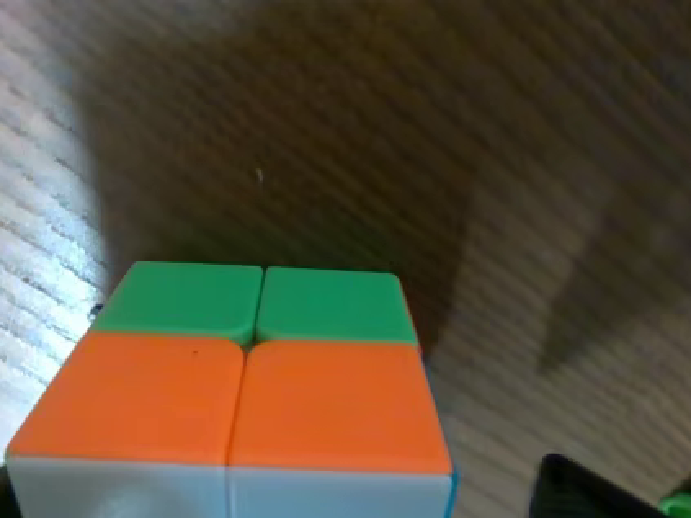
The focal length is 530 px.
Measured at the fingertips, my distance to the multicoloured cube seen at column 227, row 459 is 4.1 centimetres.
